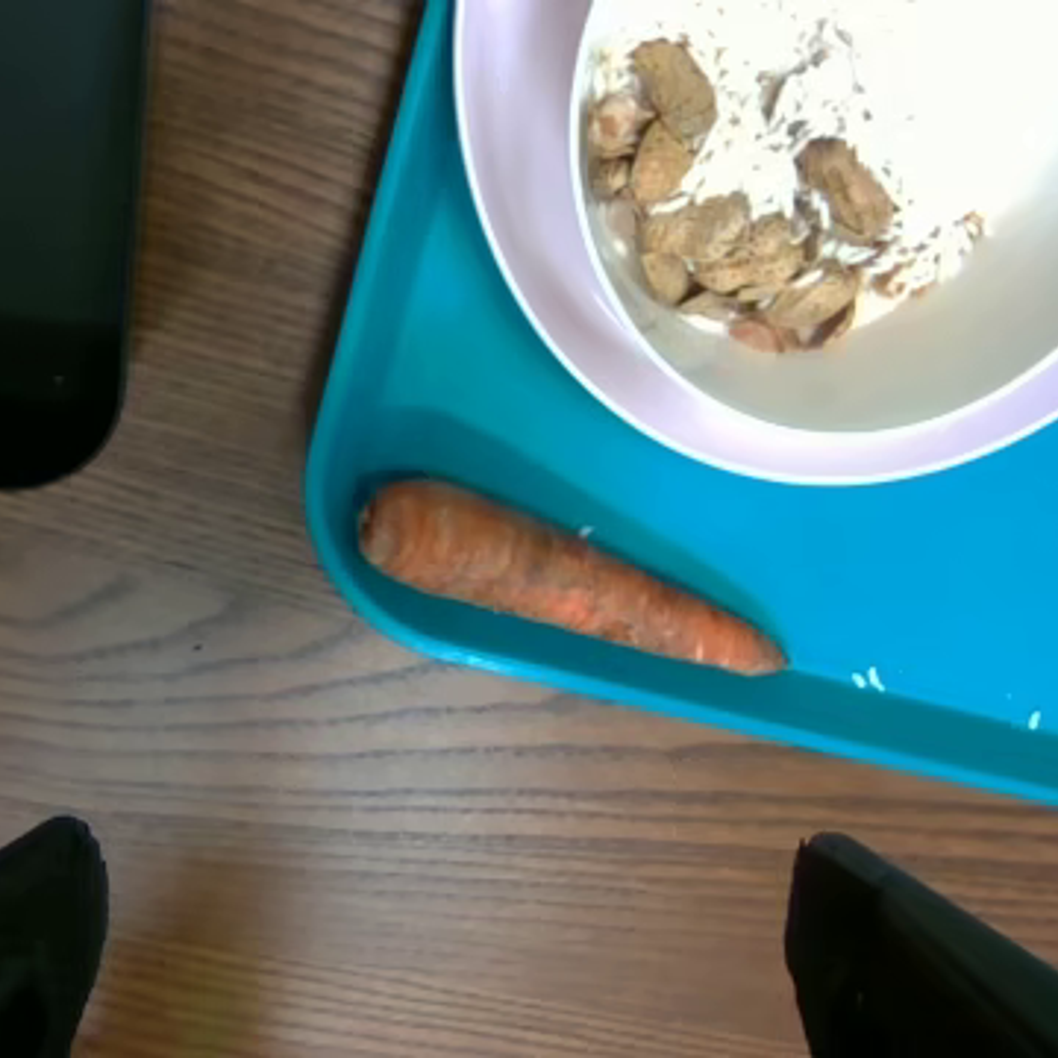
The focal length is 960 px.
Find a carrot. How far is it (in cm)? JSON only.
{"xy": [462, 548], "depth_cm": 22.4}
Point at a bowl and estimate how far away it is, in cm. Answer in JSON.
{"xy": [874, 412], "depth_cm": 20.2}
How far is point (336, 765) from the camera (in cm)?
27.8
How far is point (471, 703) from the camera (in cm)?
27.4
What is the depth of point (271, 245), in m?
0.223
